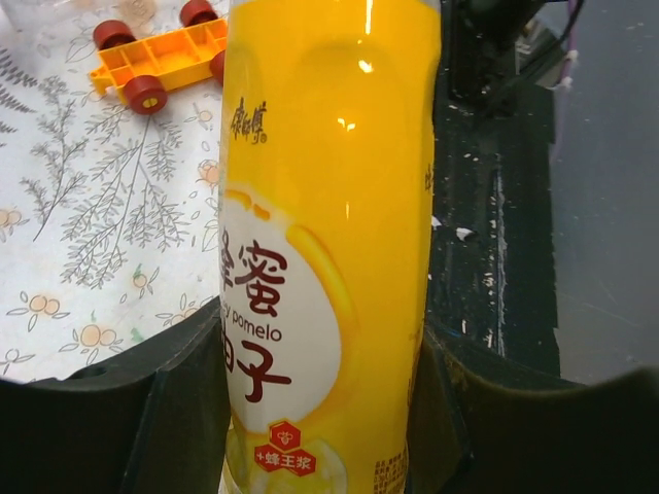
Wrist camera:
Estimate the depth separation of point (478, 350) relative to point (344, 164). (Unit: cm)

2.1 cm

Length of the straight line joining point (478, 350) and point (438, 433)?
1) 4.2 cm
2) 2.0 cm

2) 2.0 cm

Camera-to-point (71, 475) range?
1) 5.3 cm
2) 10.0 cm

1) 5.3 cm

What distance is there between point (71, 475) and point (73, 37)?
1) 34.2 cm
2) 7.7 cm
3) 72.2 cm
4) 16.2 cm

1) 34.2 cm

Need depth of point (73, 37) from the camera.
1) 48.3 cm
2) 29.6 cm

2) 29.6 cm

